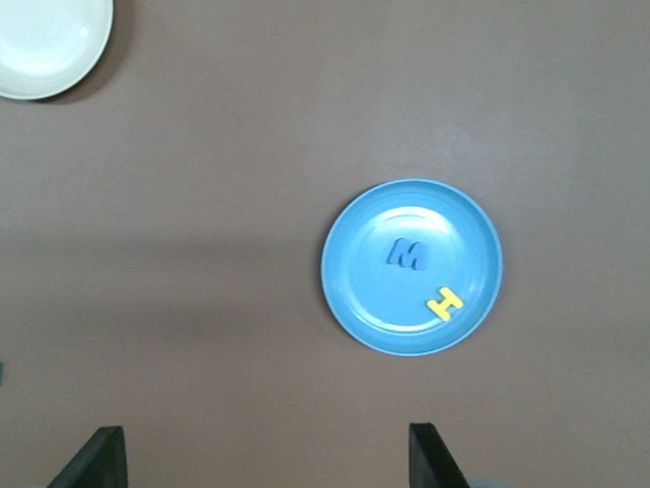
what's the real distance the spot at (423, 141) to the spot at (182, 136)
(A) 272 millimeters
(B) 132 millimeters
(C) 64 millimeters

A

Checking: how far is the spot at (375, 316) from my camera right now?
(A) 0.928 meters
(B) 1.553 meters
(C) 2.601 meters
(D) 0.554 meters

D

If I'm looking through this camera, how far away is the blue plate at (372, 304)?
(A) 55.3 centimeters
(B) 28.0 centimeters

A

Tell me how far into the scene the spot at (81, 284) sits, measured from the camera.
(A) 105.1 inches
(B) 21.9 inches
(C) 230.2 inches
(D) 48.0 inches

B

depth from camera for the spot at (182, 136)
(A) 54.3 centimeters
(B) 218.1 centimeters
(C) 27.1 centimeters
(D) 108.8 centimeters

A

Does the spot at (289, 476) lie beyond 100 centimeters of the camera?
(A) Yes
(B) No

B

